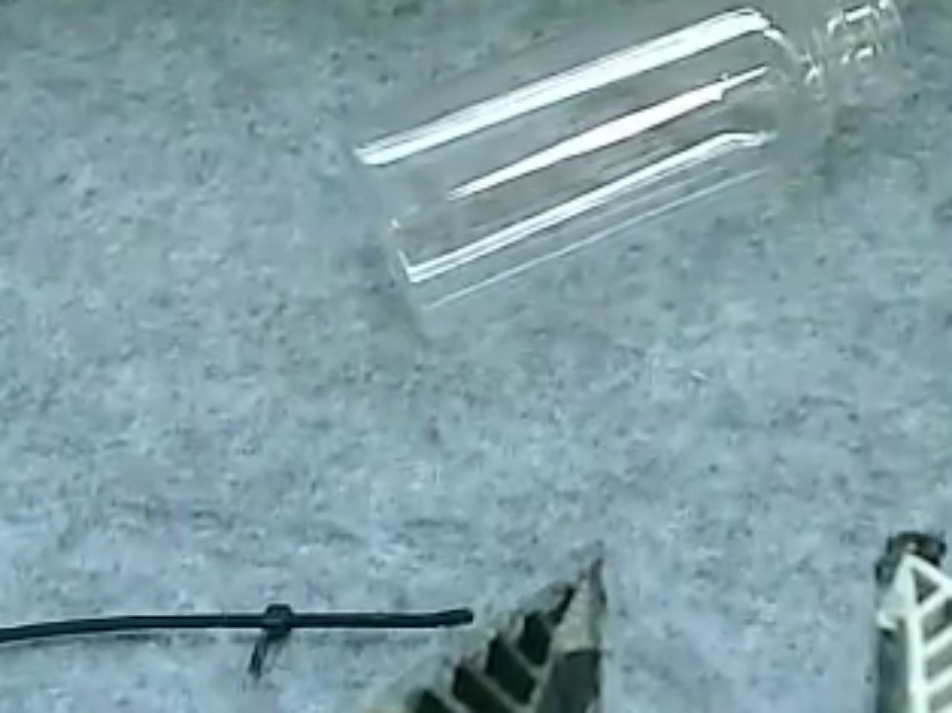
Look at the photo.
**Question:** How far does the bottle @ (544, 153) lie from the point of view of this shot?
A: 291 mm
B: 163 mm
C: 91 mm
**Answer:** A

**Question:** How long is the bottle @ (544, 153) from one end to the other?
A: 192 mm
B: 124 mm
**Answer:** B

